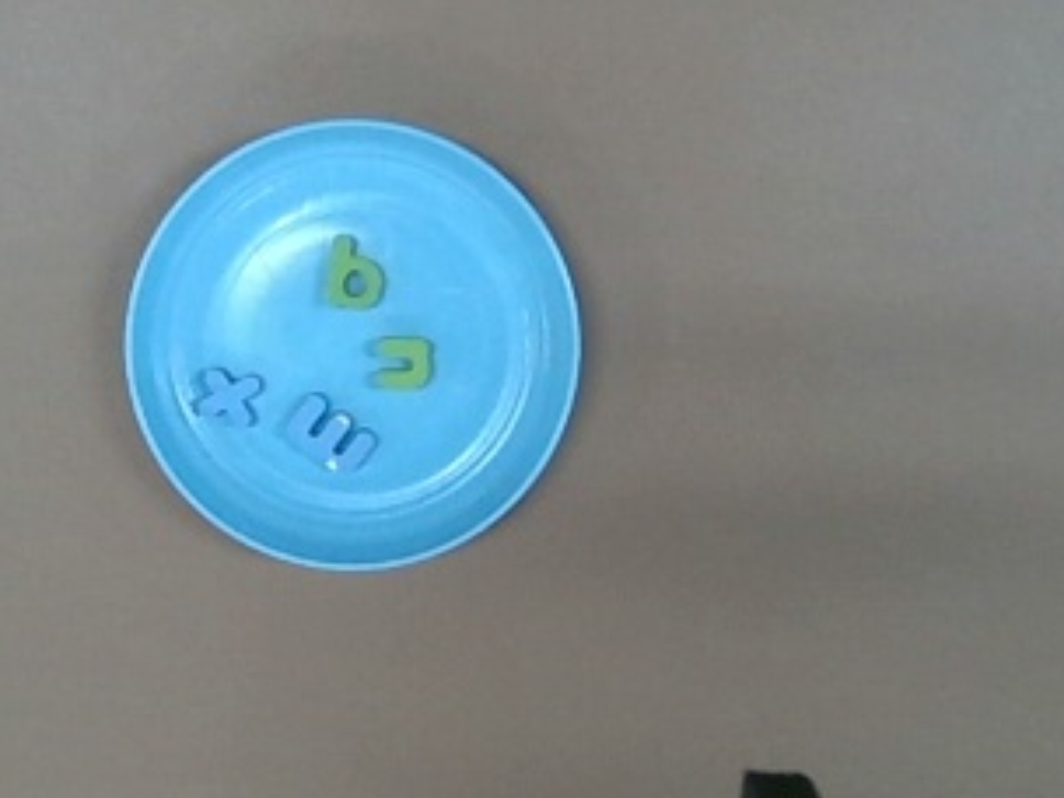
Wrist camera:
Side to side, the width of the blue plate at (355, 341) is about 199 mm.
